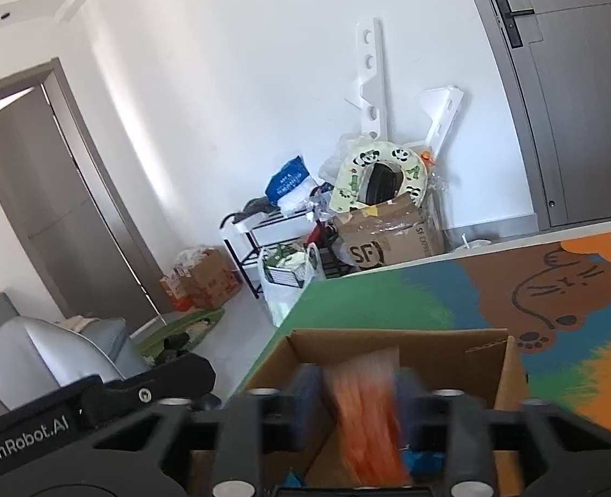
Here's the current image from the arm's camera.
<question>Who is nearer to the camera, the spot at pixel x=228, y=67 or the spot at pixel x=138, y=166?</question>
<answer>the spot at pixel x=228, y=67</answer>
<question>How much distance separates the camera from the spot at pixel x=416, y=25?</question>
<answer>1.51 meters</answer>
<question>The spot at pixel x=306, y=345 closer than the spot at pixel x=439, y=346? Return a boolean.</question>
<answer>false</answer>
